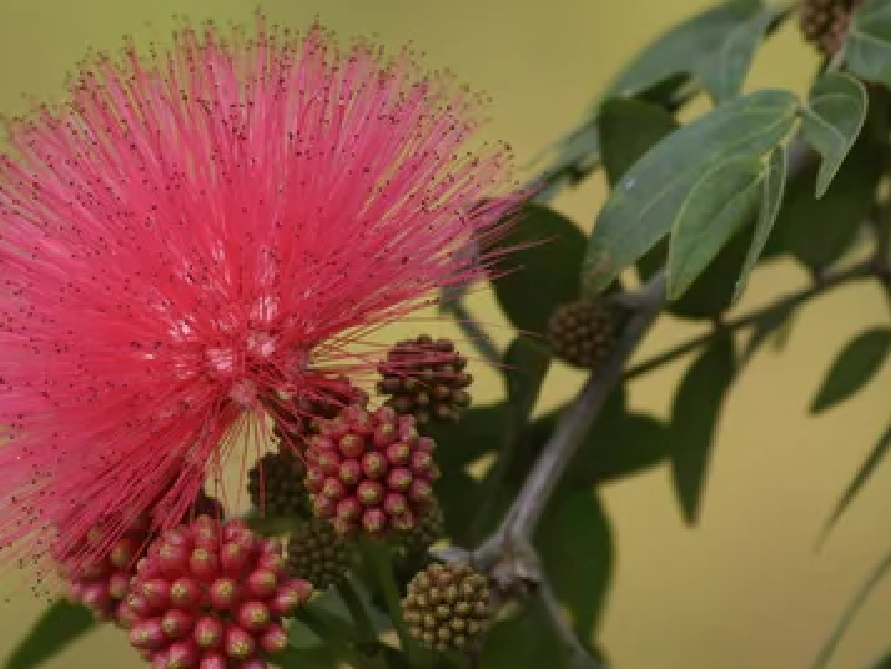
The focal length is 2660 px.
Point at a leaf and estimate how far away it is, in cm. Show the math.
Pixel: (677, 178)
Edge pixels: (582, 265), (784, 91)
Apparent span = √((784 - 582)² + (265 - 91)²) = 267 px
True span ≈ 2.9 cm
Depth = focal length · true span / apparent span = 2660 · 2.9 / 267 = 28.9 cm
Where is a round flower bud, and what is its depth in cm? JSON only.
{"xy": [210, 605], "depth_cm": 26.8}
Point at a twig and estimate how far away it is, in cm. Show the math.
Pixel: (752, 318)
Edge pixels: (622, 378), (869, 263)
Apparent span = √((869 - 622)² + (378 - 263)²) = 272 px
True span ≈ 3.2 cm
Depth = focal length · true span / apparent span = 2660 · 3.2 / 272 = 31.3 cm
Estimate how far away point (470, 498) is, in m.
0.32
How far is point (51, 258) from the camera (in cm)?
28.9
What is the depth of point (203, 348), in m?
0.28
